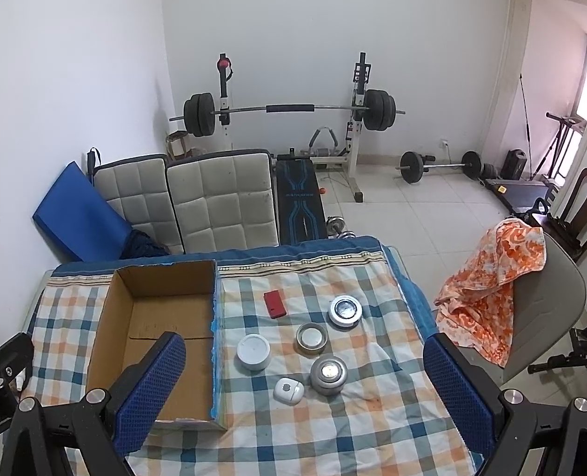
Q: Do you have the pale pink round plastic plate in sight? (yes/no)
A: No.
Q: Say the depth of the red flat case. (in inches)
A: 25.9
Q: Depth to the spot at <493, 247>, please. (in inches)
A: 32.9
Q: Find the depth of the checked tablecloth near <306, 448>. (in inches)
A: 16.4
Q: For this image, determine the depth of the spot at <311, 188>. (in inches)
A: 82.9
